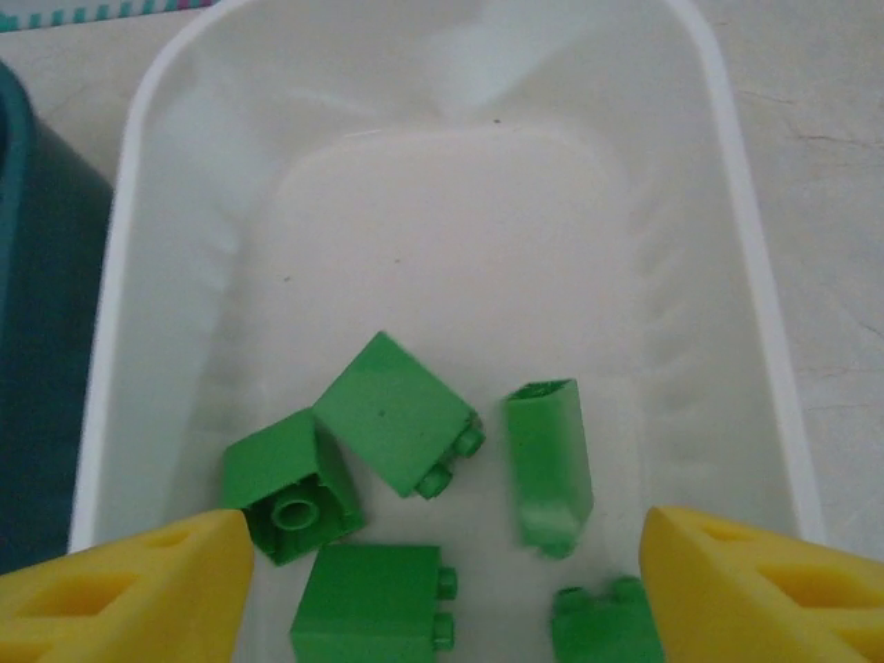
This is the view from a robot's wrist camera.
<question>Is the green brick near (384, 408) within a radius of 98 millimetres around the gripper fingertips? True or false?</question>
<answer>true</answer>
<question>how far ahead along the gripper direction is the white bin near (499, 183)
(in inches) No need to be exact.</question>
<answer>5 inches</answer>
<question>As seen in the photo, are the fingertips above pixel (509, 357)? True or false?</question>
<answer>false</answer>
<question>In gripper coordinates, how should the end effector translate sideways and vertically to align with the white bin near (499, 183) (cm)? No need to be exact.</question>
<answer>2 centimetres to the right; 3 centimetres up</answer>
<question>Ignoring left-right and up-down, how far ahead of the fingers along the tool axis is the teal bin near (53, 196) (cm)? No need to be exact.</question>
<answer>10 centimetres</answer>
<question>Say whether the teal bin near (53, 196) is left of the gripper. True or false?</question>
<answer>true</answer>
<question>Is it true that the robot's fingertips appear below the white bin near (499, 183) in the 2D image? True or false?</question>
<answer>true</answer>
